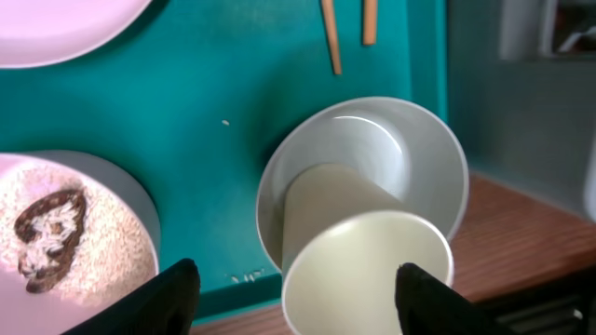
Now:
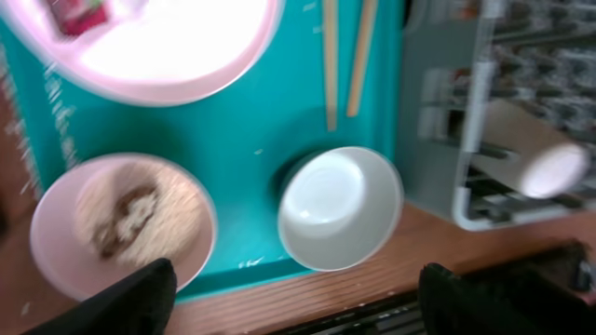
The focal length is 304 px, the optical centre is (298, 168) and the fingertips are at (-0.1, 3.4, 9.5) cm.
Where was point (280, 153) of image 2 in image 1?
[264, 120]
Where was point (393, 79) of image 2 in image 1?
out of view
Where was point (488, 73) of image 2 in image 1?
out of view
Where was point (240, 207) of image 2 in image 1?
[217, 206]
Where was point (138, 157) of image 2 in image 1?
[20, 160]
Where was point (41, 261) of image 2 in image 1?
out of view
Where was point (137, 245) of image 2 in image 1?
[76, 270]
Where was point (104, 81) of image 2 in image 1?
out of view
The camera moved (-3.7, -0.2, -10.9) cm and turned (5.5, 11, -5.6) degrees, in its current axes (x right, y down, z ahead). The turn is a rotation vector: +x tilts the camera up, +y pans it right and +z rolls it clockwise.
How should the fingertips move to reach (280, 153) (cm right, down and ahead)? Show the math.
Same point in image 1: (264, 120)
Lens distortion: small
Without the rotation = (264, 120) rotated by (-5.5, -11, 5.6) degrees = (207, 142)
Parallax in x = 207 − 280 = -73 px
Pixels from centre = 207 − 298 = -91 px
Depth = (focal length × move right − pixels from centre × move ahead) / parallax = (304 × (-3.7) − (-91) × (-10.9)) / (-73) = (-1124.8 − 991.9) / (-73) = -2116.7 / (-73) = 29.0 cm
Right of the camera = (x − centre x) × depth / focal length = (280 − 298) × 29.0 / 304 = -1.7 cm
Down from the camera = (y − centre y) × depth / focal length = (153 − 168) × 29.0 / 304 = -1.4 cm
From the fingertips = (right, down, depth) − fingertips = (-1.7, -1.4, 29.0) − (-0.1, 3.4, 9.5) = (-1.6, -4.8, 19.5) cm
Is that point where the fingertips would close? no
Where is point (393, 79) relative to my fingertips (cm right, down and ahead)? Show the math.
Same point in image 1: out of view, so can't triangulate
Depth ≈ 29.0 cm
Right of the camera = (x − centre x) × depth / focal length = (393 − 298) × 29.0 / 304 = 9.1 cm
Down from the camera = (y − centre y) × depth / focal length = (79 − 168) × 29.0 / 304 = -8.5 cm
From the fingertips = (right, down, depth) − fingertips = (9.1, -8.5, 29.0) − (-0.1, 3.4, 9.5) = (9.2, -11.9, 19.5) cm
Is that point where the fingertips would close? no
